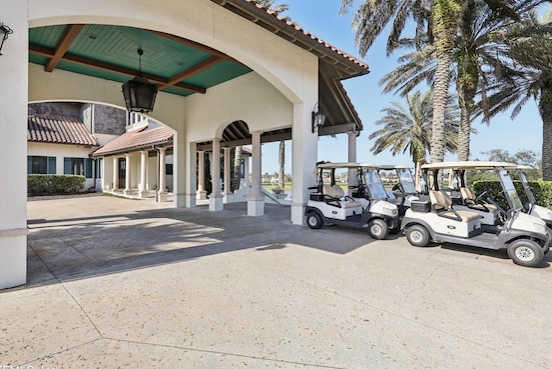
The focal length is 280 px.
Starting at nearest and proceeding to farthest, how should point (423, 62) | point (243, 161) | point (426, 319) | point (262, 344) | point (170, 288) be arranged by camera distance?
point (262, 344)
point (426, 319)
point (170, 288)
point (423, 62)
point (243, 161)

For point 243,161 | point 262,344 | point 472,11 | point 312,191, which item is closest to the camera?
point 262,344

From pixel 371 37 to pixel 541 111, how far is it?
28.5 ft

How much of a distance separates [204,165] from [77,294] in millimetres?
14975

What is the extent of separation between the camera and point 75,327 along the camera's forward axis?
2667 millimetres

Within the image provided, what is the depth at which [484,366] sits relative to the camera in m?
2.36

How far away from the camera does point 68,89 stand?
28.9 feet

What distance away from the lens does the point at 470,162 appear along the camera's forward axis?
5.79 m

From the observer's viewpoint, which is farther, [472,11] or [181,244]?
[472,11]

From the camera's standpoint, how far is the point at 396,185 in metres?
8.37

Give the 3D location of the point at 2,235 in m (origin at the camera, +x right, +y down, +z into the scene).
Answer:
(-3.41, 0.63, 3.40)

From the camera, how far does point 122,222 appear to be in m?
8.57

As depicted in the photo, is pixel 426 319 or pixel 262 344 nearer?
pixel 262 344

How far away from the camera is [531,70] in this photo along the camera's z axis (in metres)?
12.7

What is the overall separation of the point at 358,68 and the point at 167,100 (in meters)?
7.90

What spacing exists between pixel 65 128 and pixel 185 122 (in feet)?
47.3

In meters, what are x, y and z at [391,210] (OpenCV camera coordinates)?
(2.69, 0.60, 6.68)

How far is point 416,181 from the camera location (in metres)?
8.13

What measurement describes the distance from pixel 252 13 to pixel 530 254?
6668 millimetres

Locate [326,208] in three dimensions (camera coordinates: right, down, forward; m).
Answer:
(1.33, 0.62, 7.46)

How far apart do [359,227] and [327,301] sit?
420cm

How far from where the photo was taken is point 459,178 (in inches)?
298

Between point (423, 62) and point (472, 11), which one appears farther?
point (423, 62)
